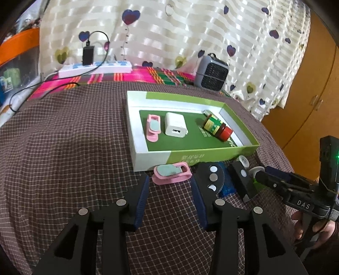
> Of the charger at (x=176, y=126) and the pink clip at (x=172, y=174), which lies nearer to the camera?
The pink clip.
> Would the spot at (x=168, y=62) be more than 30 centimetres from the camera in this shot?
Yes.
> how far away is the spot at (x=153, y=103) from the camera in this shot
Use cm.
About 24.9 centimetres.
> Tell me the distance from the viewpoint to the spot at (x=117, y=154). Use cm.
About 16.0 centimetres.
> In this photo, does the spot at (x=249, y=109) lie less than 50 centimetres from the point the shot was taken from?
No.
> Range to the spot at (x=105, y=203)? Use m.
About 0.115 metres.
